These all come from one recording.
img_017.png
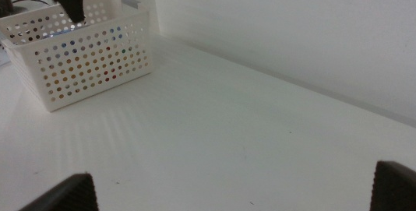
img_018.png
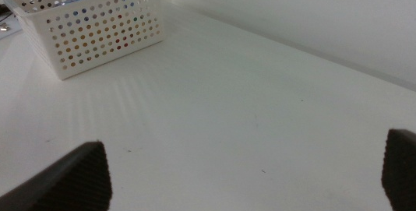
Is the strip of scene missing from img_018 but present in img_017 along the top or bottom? Top
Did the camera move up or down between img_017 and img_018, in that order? Down
